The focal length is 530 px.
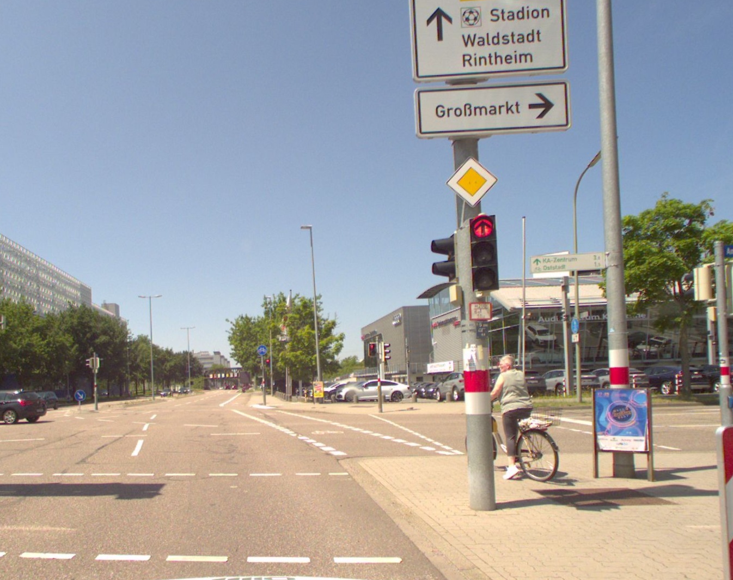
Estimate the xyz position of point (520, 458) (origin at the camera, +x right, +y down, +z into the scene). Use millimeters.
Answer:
(2131, 2398, 7958)

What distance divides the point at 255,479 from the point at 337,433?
678cm

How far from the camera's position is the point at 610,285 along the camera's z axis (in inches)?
975

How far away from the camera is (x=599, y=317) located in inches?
1826

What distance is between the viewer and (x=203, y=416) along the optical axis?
21.6 m

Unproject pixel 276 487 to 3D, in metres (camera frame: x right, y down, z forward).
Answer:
(-1.23, 2.68, 6.99)

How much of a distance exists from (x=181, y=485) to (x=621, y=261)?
68.7 feet

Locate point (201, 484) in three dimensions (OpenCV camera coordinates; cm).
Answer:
(-234, 273, 701)

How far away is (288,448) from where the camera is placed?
1096 cm

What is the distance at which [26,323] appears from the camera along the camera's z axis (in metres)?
50.5

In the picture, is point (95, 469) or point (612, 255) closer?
point (95, 469)

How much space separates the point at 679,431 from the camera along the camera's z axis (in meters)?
14.0

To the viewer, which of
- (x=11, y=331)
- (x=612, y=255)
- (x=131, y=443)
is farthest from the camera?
(x=11, y=331)

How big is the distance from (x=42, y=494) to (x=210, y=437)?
7.14 m

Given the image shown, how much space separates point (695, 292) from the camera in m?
10.3

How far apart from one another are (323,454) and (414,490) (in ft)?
11.5

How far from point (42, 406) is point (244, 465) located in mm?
14733

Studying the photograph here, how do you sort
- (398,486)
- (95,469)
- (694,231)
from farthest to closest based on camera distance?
1. (694,231)
2. (95,469)
3. (398,486)

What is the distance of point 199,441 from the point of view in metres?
12.2

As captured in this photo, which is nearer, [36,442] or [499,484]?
[499,484]

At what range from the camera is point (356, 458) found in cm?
968

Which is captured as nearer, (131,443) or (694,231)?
(131,443)

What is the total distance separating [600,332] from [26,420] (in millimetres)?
58992
